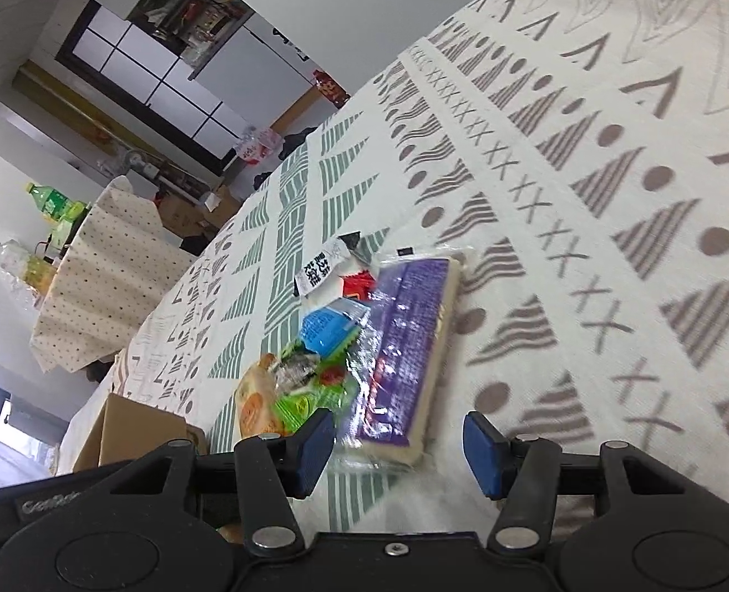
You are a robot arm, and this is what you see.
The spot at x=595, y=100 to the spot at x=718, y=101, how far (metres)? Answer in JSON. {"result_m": 0.081}
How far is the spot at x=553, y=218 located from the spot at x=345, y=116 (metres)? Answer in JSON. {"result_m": 0.375}
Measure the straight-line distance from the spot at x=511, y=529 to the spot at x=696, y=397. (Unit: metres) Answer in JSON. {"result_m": 0.101}
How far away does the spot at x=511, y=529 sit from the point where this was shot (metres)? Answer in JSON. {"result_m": 0.055}
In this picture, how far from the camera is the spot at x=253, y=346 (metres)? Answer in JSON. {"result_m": 0.362}
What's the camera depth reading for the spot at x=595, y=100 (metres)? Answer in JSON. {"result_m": 0.202}
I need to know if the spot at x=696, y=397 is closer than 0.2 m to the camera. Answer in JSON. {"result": true}
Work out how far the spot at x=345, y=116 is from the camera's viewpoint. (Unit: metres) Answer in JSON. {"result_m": 0.493}
